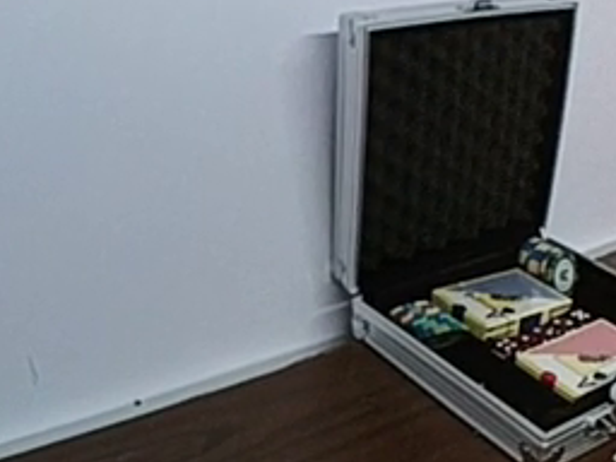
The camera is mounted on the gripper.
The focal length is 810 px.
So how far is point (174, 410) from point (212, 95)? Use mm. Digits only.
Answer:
212
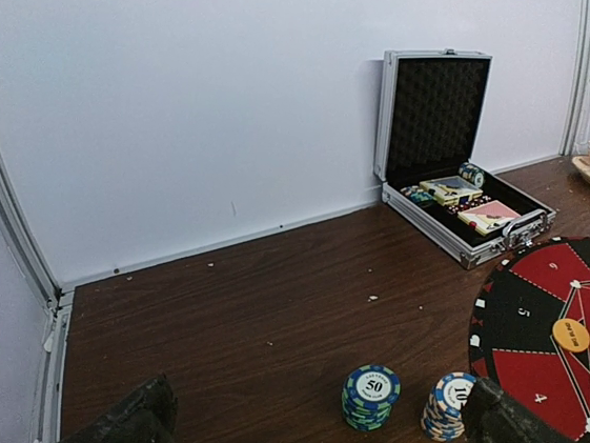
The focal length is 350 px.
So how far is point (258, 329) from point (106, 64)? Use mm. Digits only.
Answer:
353
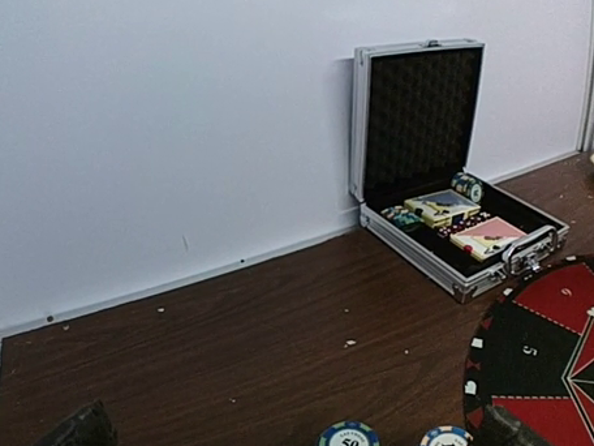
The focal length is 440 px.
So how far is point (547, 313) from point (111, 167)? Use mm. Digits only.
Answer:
502
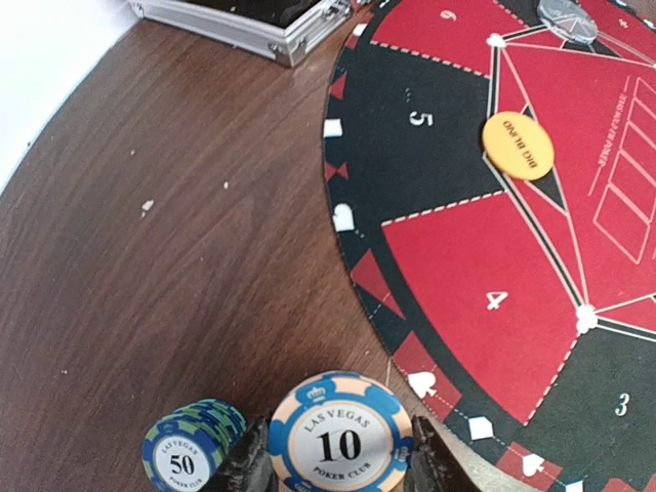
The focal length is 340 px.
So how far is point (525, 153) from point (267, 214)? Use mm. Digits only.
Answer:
159
